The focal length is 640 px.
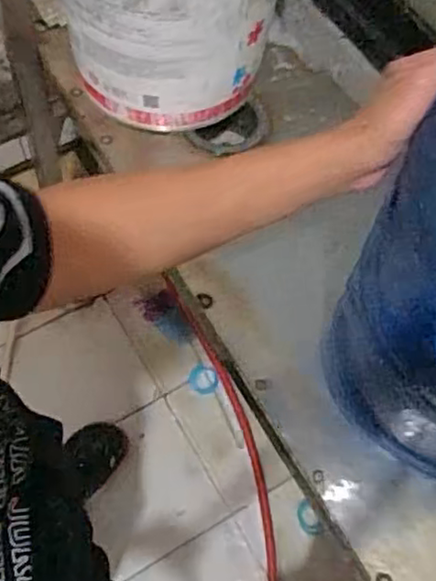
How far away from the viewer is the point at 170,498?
4.556 feet

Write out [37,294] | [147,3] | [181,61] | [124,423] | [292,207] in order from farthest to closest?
[124,423]
[181,61]
[147,3]
[292,207]
[37,294]

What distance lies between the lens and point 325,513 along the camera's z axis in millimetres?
691

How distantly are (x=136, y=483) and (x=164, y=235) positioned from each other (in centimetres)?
108.5

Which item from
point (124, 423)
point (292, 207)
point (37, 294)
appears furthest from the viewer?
point (124, 423)

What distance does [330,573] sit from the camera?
132.9 centimetres

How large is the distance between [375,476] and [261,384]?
0.517ft

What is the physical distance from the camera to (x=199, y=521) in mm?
1370

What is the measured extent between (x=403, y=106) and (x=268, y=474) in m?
1.148

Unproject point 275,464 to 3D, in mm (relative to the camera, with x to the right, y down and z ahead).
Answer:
(124, 387, 1449)

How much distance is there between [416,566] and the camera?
2.214 feet

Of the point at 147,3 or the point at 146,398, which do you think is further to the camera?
the point at 146,398

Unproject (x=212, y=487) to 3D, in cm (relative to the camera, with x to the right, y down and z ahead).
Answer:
(-1.4, 42.7, 140.1)

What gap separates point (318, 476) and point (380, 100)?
0.424 meters

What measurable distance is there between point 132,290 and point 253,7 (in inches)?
34.15

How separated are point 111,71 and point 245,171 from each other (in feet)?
1.515

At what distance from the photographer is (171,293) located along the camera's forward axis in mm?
1522

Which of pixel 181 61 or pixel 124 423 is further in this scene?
pixel 124 423

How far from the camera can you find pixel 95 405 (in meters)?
1.452

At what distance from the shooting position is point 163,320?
151.5cm

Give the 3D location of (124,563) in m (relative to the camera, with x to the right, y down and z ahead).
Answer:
(-0.198, 0.564, 1.329)

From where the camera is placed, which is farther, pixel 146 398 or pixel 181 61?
pixel 146 398

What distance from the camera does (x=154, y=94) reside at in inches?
32.41
